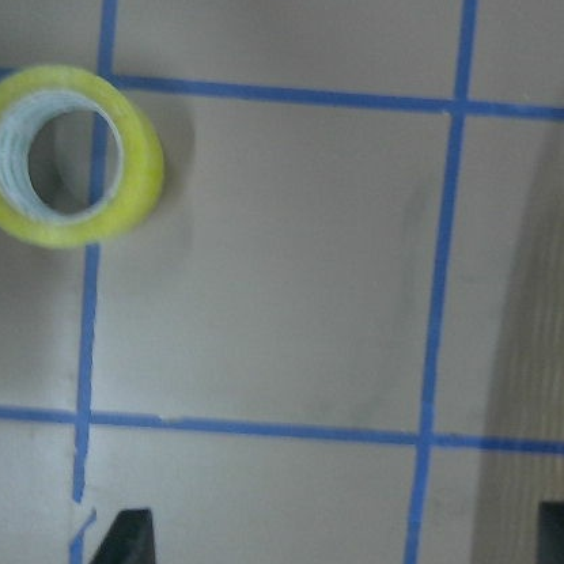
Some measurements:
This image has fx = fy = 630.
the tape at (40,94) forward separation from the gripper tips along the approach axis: 24cm.
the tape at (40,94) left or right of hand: Left.
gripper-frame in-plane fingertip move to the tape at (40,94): Left 17cm, then up 16cm.
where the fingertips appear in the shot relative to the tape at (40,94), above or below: Below.
